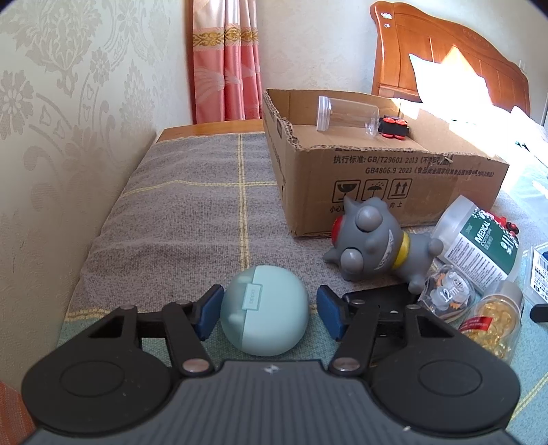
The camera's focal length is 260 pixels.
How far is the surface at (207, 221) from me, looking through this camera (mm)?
Somewhere near 217mm.
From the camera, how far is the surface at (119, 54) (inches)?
The camera is 8.9in from the surface at (119, 54).
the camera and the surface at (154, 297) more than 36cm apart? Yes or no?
no
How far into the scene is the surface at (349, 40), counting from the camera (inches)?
Looks like 43.3in.
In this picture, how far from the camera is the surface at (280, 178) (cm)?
Roughly 22.5cm from the viewpoint.
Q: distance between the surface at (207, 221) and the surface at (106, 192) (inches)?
Around 5.2in.
